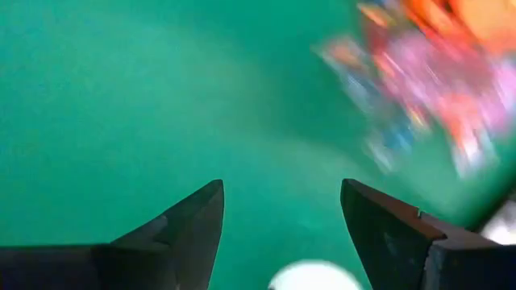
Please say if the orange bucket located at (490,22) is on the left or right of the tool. right
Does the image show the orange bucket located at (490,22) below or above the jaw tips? above
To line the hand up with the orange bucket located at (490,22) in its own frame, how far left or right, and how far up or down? right 0.174 m / up 0.075 m
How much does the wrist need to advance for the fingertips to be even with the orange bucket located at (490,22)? 0.137 m
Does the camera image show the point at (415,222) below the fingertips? yes
